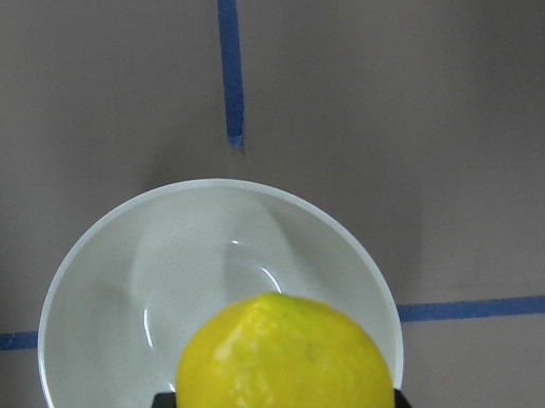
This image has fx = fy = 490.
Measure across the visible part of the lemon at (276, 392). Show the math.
Actual size ≈ 6.2 cm
Endpoints: (176, 392), (394, 392)
Apparent size = 394 - 176 = 218 px
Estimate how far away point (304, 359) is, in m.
0.130
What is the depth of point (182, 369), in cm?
15.0
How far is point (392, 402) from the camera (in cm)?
13.9
